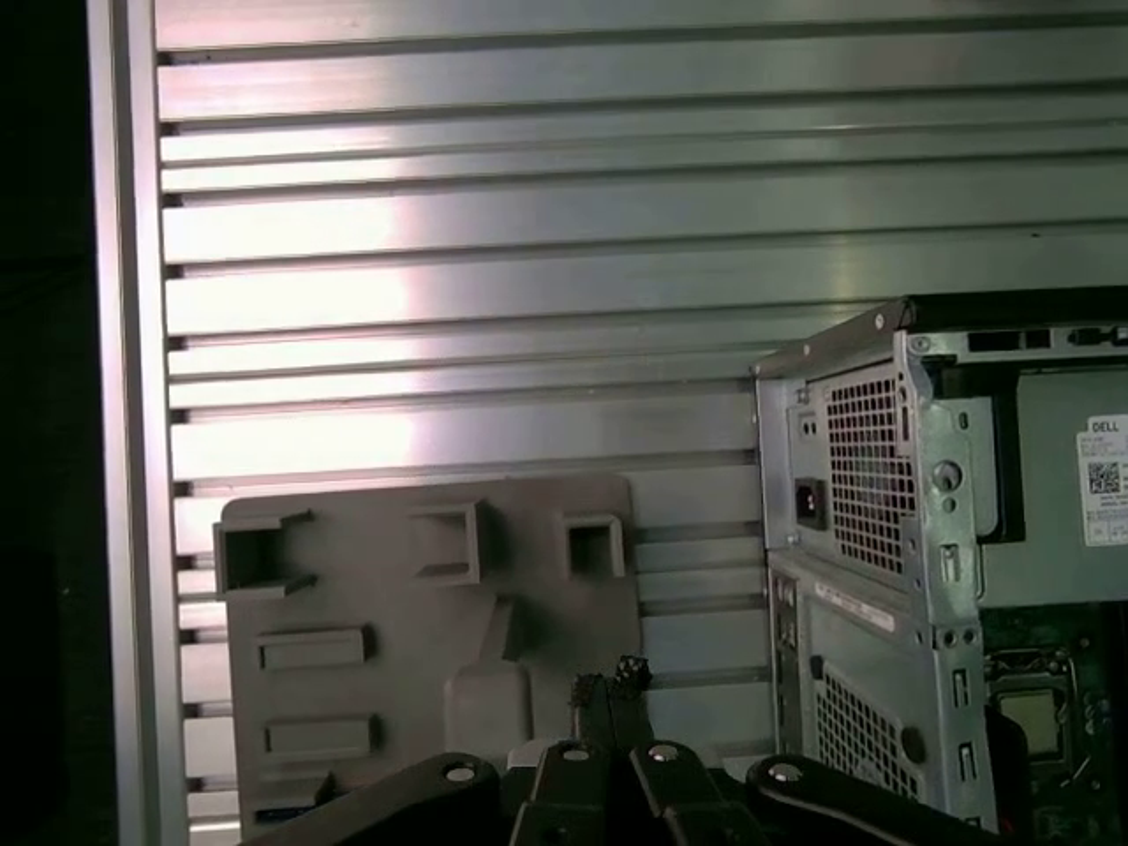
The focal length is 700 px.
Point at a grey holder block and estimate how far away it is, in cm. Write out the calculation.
Location: (249, 550)
Opposite edges: (261, 516), (267, 597)
Size in pixels = √((267 − 261)² + (597 − 516)²) = 81 px
Real size ≈ 3.9 cm
Depth = focal length × real size ÷ size in pixels = 700 × 3.9 ÷ 81 = 33.7 cm
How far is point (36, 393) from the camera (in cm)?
118.8
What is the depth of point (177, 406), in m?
0.38
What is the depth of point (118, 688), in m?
0.37
